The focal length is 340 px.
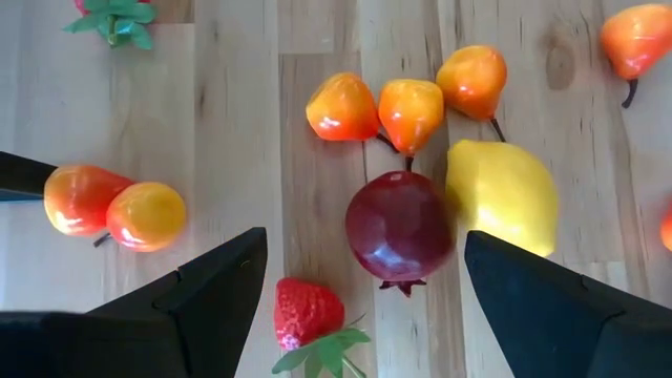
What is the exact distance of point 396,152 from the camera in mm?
177

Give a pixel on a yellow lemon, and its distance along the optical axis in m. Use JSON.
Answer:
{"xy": [503, 194], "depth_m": 0.139}

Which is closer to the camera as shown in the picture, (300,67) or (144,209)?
(144,209)

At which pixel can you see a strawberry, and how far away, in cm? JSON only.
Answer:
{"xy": [307, 314], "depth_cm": 14.4}

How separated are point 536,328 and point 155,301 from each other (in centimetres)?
8.0

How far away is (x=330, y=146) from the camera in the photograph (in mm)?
176

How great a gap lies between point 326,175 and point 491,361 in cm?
12.4

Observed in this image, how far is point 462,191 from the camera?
0.15m

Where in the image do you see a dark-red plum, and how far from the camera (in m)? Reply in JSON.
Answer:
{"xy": [399, 228], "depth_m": 0.130}

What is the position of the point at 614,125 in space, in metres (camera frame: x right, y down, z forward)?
(0.151, -0.036, 0.184)

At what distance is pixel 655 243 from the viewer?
0.18 metres

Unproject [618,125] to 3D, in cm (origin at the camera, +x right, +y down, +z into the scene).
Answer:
(15.4, -3.6, 18.4)

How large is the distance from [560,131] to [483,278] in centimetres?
13.0

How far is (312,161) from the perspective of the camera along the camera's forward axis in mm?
175

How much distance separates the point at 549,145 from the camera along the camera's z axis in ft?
0.59

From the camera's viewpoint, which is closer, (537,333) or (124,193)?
(537,333)

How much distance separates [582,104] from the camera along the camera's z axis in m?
0.18

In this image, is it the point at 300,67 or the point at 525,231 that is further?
the point at 300,67

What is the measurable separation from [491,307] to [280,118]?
0.13m

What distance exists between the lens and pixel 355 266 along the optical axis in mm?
170
